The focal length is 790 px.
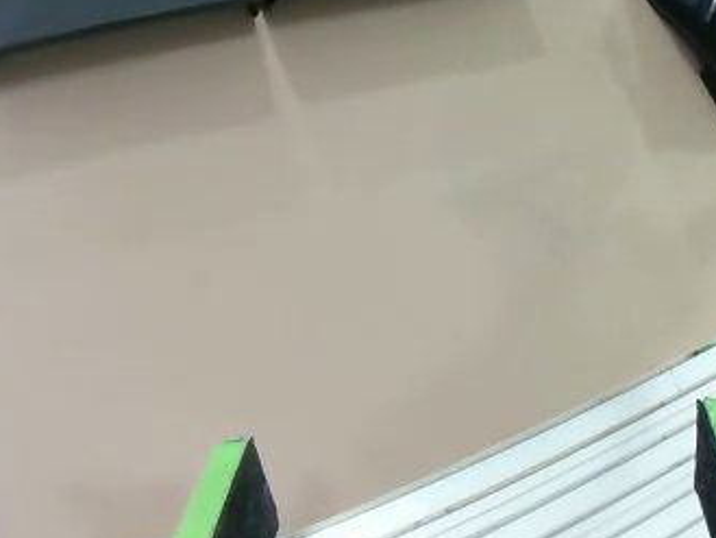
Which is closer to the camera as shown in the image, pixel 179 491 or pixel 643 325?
pixel 179 491

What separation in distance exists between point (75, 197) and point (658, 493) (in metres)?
0.572

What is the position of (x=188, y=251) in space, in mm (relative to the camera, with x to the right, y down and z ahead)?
(-116, -11, 532)

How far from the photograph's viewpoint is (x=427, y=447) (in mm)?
529

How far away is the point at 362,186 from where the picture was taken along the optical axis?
567 millimetres

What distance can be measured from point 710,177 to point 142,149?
46.5 centimetres

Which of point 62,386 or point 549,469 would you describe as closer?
point 62,386

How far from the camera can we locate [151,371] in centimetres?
50.8

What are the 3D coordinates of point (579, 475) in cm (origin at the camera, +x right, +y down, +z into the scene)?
(19.8, 19.2, 68.6)

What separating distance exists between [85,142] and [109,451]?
0.212 metres

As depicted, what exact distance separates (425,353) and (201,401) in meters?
0.157

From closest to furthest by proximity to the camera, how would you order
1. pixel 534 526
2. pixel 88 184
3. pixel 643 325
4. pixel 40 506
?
pixel 40 506 < pixel 88 184 < pixel 643 325 < pixel 534 526

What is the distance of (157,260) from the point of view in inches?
20.72

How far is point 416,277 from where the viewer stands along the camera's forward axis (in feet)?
1.828

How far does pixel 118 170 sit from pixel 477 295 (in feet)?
0.886

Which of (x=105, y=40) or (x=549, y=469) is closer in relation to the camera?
(x=105, y=40)

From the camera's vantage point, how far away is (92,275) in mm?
515

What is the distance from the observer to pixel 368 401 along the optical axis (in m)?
0.530

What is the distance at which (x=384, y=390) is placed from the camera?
1.750 feet

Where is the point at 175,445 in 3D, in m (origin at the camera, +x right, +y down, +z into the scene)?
(-0.121, 0.115, 0.499)

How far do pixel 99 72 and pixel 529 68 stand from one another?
1.117 feet

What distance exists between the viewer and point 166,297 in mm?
521

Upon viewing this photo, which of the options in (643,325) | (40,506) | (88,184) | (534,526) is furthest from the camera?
(534,526)
